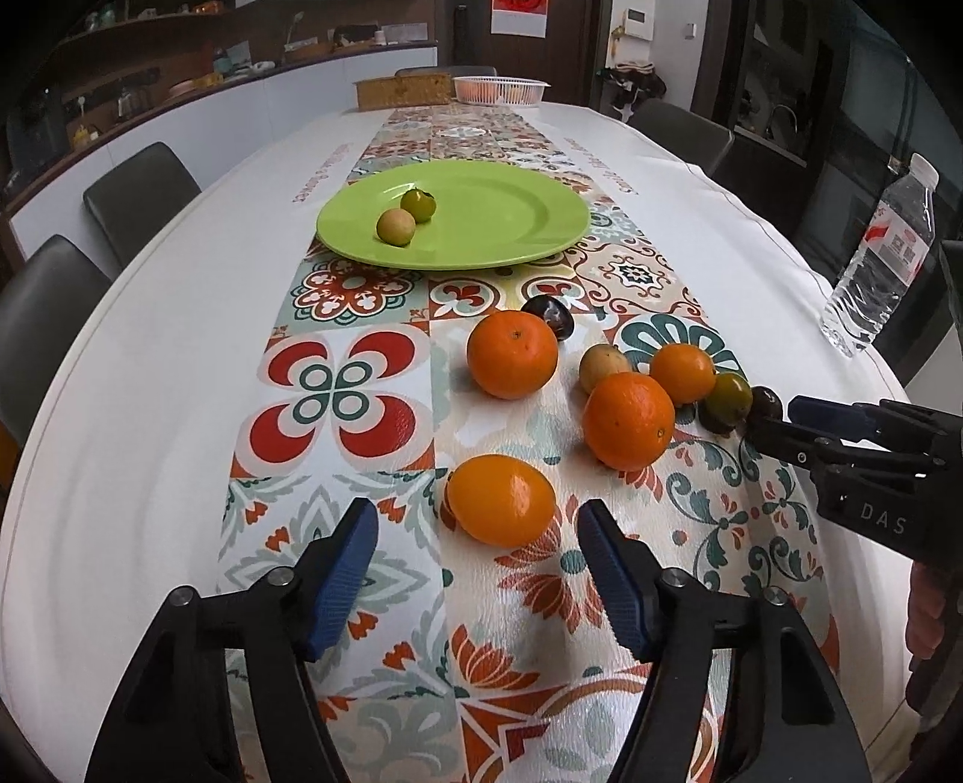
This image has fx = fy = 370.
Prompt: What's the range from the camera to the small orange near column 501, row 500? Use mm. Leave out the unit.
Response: 119

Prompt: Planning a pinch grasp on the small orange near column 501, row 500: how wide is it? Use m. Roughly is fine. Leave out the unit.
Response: 0.04

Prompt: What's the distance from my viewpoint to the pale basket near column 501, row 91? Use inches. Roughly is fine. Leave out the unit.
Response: 28

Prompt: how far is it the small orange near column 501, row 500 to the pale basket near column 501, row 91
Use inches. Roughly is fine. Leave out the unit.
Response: 42

